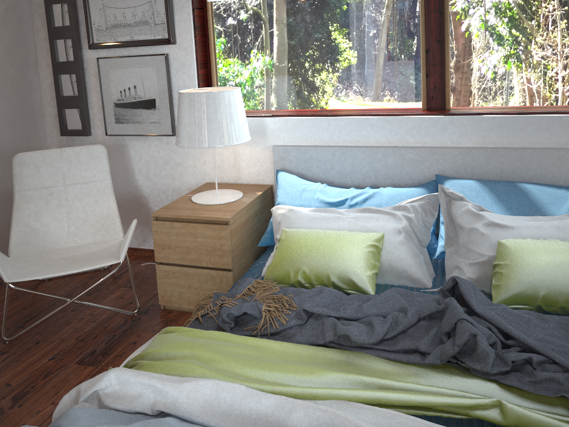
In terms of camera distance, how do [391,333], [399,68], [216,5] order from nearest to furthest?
[391,333], [399,68], [216,5]

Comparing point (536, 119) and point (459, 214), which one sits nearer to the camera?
point (459, 214)

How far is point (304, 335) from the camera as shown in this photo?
1797 mm

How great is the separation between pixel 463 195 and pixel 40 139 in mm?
2696

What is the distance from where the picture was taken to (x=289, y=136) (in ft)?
9.79

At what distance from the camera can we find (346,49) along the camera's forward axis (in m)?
2.86

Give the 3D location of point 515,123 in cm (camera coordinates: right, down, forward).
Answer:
(114, -44, 259)

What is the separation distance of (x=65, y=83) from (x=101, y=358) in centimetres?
182

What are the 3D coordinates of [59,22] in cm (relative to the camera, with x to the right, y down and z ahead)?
(-145, -121, 320)

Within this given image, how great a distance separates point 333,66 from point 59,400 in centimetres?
205

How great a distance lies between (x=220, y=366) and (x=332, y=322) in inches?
14.9

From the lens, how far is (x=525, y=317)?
1.69m

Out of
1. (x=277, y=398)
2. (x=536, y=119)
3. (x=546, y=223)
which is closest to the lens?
(x=277, y=398)

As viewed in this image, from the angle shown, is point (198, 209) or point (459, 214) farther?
point (198, 209)

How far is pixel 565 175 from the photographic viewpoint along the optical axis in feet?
8.39

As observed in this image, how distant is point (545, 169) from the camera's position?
8.46 ft

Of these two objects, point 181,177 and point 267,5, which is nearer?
point 267,5

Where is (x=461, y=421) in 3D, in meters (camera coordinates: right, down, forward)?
(0.46, 0.53, 1.51)

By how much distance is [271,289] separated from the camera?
2146 millimetres

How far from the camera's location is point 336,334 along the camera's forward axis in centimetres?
173

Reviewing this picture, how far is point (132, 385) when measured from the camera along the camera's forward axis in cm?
157

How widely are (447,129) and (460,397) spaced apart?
5.12 feet

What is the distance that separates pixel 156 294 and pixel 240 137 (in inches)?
39.5
